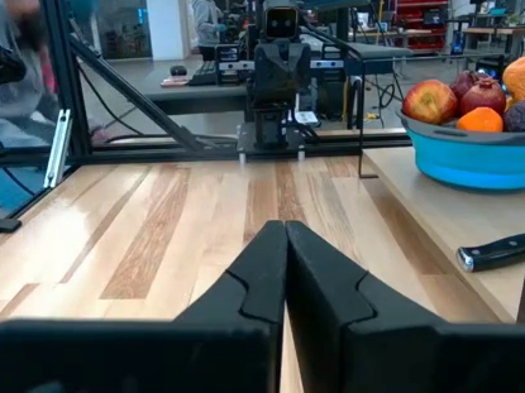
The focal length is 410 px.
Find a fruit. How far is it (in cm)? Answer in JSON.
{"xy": [429, 102], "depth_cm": 50.0}
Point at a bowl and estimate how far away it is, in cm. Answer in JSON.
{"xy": [466, 158], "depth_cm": 45.4}
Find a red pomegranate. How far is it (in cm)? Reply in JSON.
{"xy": [486, 95], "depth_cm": 47.2}
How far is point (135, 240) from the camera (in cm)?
49.1
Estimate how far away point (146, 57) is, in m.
4.110
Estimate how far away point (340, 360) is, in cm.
6.1
